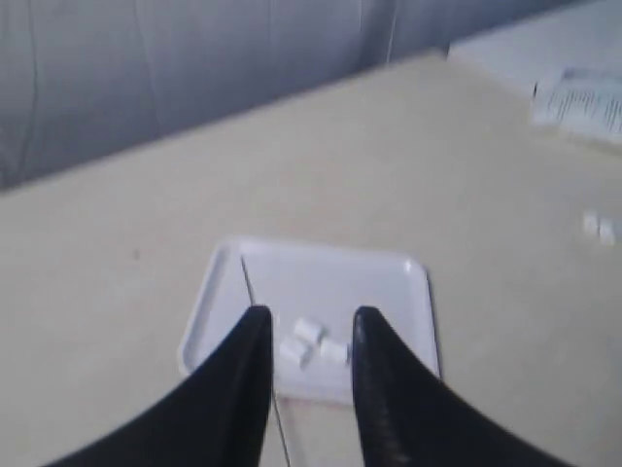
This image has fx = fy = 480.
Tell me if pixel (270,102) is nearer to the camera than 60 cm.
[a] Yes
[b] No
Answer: b
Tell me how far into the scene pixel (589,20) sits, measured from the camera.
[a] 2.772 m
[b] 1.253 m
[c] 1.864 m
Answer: b
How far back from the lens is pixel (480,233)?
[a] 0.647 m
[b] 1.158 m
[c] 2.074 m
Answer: a
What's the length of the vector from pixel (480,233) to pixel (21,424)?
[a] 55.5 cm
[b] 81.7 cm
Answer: a
